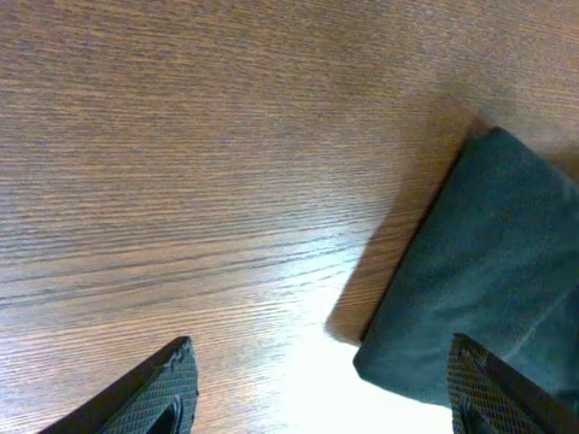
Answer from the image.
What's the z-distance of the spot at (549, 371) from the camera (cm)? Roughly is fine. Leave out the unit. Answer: 25
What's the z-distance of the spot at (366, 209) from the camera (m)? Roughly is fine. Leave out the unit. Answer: 0.21
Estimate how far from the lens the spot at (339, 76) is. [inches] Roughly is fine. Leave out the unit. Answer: 7
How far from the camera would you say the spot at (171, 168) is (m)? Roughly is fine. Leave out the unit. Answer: 0.17
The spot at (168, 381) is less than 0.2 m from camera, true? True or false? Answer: True
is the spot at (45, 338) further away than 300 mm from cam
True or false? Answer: False
